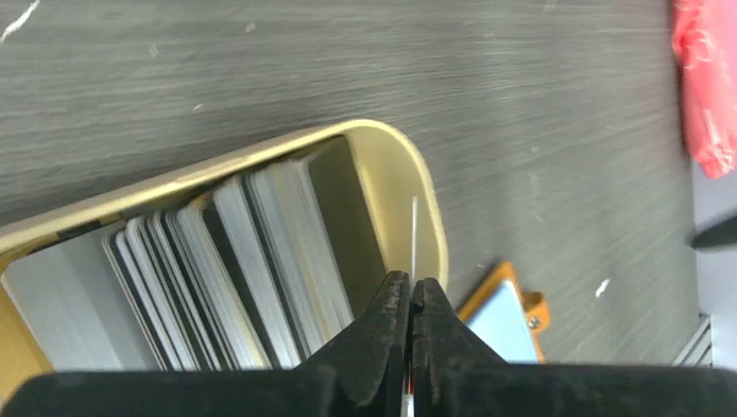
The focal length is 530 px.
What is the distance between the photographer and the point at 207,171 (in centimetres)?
17.1

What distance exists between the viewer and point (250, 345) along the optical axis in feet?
0.618

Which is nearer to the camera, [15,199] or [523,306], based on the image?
[15,199]

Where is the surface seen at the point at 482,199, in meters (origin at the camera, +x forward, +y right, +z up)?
(0.334, 0.074, 0.005)

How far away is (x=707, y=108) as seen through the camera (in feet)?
1.847

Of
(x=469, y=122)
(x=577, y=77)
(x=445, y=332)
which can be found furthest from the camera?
(x=577, y=77)

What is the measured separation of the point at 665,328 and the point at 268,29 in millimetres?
554

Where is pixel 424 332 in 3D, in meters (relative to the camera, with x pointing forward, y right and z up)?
(0.096, 0.010, -0.023)

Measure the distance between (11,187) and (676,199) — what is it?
24.44 inches

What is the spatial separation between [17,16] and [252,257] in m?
0.103

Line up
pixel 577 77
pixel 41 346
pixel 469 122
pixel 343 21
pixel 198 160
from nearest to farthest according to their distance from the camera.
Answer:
pixel 41 346 < pixel 198 160 < pixel 343 21 < pixel 469 122 < pixel 577 77

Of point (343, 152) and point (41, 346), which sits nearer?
point (41, 346)

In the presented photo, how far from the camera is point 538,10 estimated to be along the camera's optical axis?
374mm

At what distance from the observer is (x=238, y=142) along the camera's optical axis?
0.733ft

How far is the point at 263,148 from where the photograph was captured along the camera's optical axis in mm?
185

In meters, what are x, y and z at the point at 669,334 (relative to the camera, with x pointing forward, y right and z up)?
(0.581, 0.350, -0.147)

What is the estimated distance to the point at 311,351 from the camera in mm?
203

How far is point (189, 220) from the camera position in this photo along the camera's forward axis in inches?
6.81

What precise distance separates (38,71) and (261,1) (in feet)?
0.296

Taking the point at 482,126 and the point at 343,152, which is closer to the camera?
the point at 343,152

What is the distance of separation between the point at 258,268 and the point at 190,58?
3.41 inches

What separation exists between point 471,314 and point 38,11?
0.824 ft

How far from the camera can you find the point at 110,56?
0.628 ft
